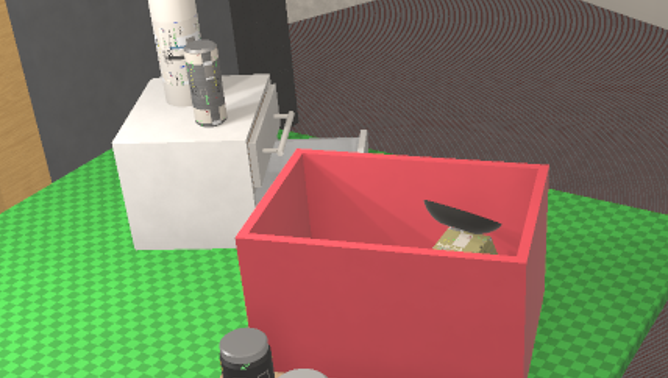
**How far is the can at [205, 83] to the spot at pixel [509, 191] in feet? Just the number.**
1.7

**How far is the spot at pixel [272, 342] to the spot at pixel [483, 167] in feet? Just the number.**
1.3

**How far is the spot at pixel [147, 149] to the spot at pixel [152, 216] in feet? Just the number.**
0.4

